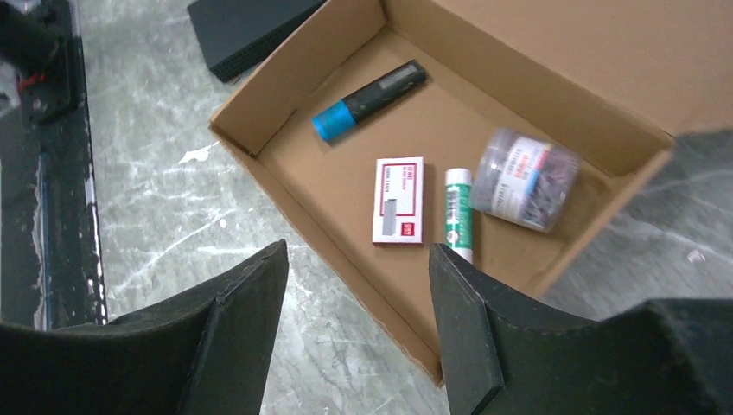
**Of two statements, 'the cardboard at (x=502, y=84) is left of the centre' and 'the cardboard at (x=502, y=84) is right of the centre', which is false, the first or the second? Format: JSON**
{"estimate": "the first"}

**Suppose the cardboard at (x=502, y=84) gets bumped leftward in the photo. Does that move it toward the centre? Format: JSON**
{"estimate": "yes"}

